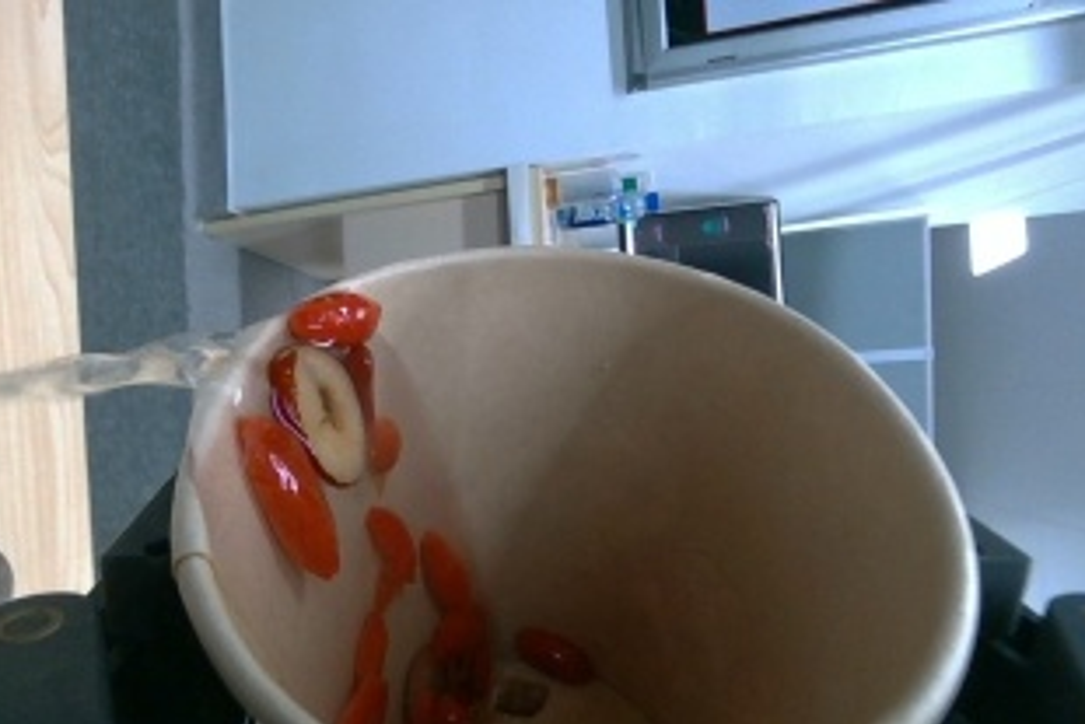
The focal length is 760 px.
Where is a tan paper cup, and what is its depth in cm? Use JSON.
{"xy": [670, 466], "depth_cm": 11.8}
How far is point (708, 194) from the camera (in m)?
1.68
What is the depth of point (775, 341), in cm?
9.4
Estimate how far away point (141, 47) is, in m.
1.47
